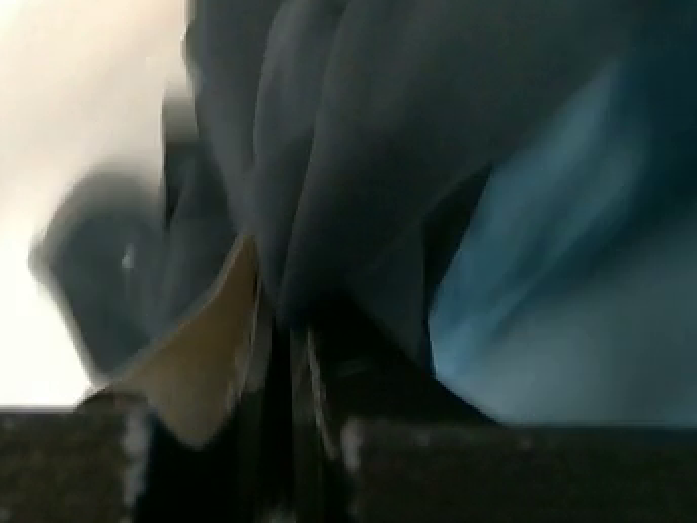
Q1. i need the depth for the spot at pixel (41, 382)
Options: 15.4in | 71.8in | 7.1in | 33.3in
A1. 15.4in

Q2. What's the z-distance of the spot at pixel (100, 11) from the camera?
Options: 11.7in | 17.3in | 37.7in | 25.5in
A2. 17.3in

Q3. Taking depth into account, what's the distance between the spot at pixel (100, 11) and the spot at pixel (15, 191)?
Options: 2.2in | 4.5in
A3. 4.5in

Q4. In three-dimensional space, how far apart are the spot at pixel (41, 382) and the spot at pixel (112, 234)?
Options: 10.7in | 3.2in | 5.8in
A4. 3.2in

